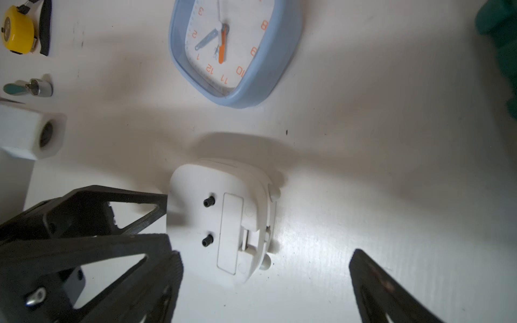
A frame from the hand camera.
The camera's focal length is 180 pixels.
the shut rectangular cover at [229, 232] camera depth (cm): 14
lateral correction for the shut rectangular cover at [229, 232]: left
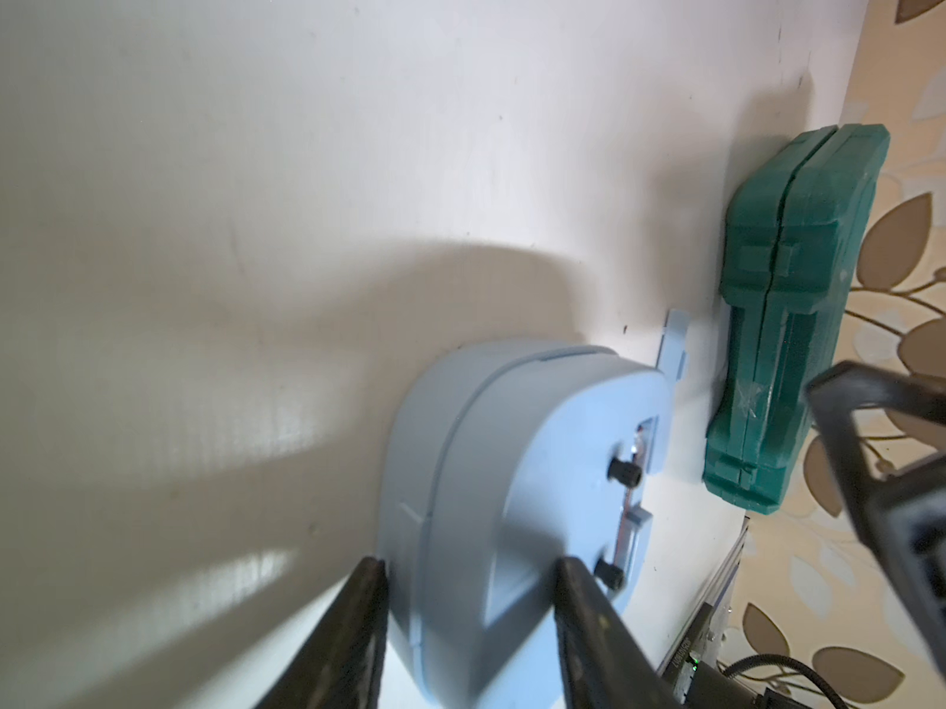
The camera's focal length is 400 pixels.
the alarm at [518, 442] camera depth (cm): 8
